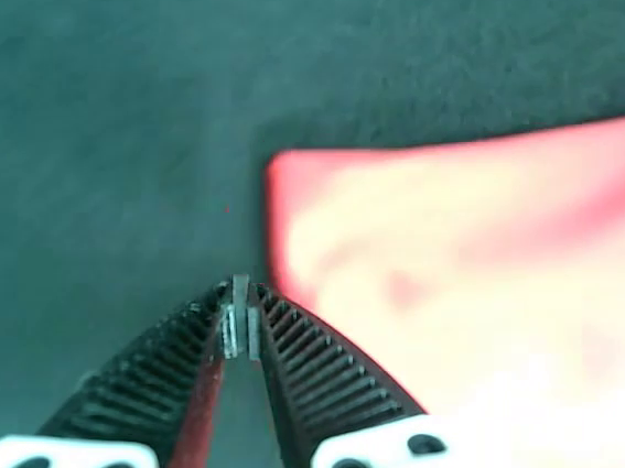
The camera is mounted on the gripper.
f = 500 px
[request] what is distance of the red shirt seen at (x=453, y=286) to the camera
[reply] 0.153 meters.
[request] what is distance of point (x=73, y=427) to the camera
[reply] 0.078 meters.
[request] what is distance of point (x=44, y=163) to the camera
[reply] 0.137 meters.
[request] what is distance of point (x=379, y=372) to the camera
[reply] 0.095 meters.
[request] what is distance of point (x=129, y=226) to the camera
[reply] 0.147 meters.
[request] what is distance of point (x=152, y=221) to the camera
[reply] 0.148 meters.
